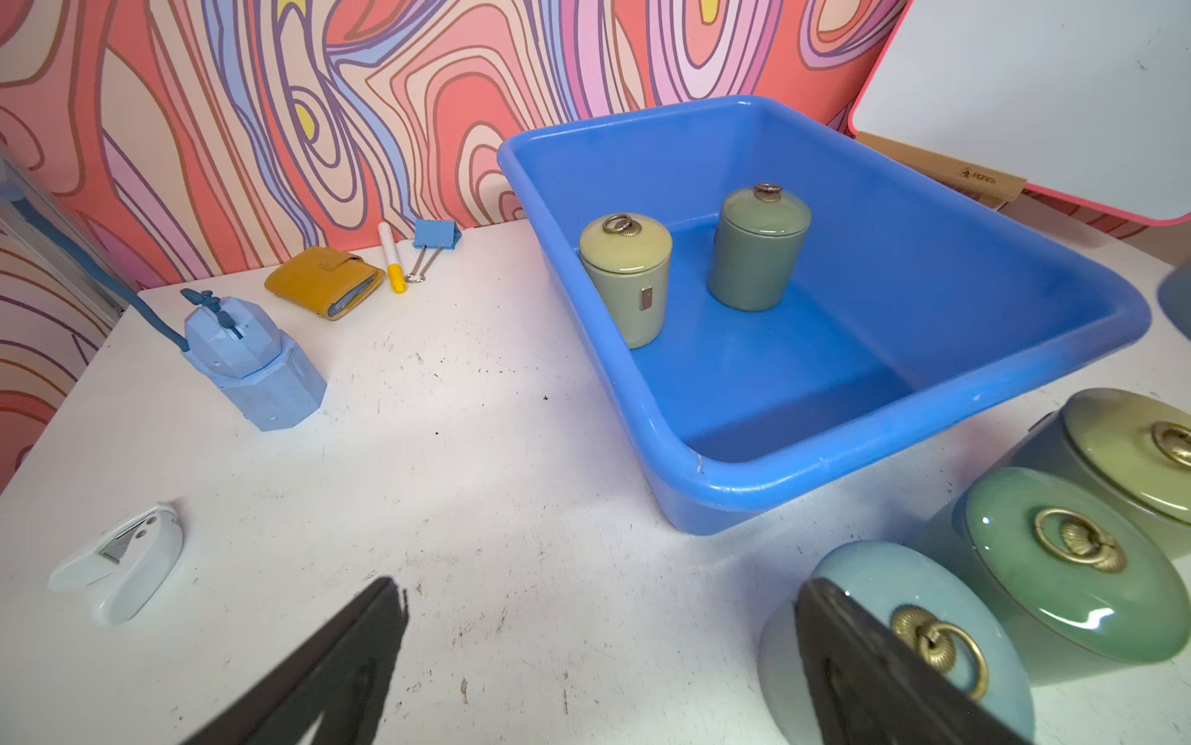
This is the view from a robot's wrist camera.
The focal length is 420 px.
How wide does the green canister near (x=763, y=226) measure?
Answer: It measures about 76 mm.
